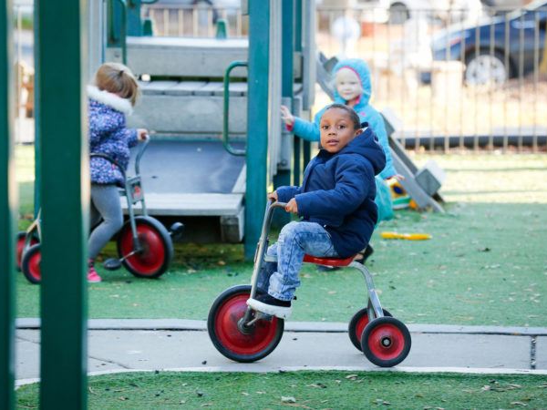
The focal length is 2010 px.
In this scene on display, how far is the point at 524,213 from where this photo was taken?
69.6 ft

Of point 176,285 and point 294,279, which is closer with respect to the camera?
point 294,279

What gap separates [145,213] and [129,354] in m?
4.42

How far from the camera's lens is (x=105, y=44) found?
18.8 m

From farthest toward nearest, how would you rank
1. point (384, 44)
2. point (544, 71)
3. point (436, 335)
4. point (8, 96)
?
point (384, 44) > point (544, 71) > point (436, 335) > point (8, 96)

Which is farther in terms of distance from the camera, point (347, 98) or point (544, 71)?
point (544, 71)

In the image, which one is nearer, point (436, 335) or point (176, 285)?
point (436, 335)

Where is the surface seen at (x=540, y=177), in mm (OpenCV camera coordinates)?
(3597, -375, 27084)

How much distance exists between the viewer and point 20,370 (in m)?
9.88

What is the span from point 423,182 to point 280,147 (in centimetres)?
360

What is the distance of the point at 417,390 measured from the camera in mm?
9301

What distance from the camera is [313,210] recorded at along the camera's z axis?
9743mm

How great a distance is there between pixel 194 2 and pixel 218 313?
43.8m

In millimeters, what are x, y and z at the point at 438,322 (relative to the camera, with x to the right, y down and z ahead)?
(992, 712, 12104)

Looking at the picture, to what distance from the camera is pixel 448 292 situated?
45.8ft

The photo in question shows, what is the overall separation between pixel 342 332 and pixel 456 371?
170 centimetres

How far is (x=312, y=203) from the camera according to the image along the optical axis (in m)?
9.74

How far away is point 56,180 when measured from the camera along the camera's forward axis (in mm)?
6143

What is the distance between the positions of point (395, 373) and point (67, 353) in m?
3.82

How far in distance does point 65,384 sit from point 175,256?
1072cm

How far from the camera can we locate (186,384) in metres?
9.42

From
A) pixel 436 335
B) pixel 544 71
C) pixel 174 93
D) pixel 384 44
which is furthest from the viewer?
pixel 384 44

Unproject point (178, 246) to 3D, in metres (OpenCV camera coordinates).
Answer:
(-0.85, 0.37, 17.94)
